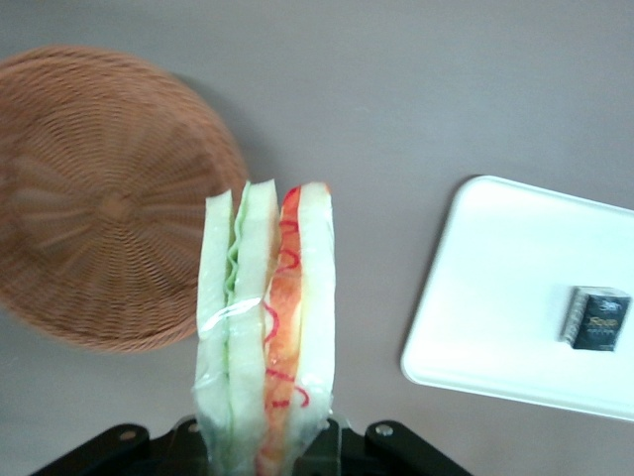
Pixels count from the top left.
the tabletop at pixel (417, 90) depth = 396 mm
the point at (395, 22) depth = 378 mm
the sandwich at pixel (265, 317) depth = 106 mm
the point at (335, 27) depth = 378 mm
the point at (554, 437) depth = 518 mm
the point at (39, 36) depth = 371 mm
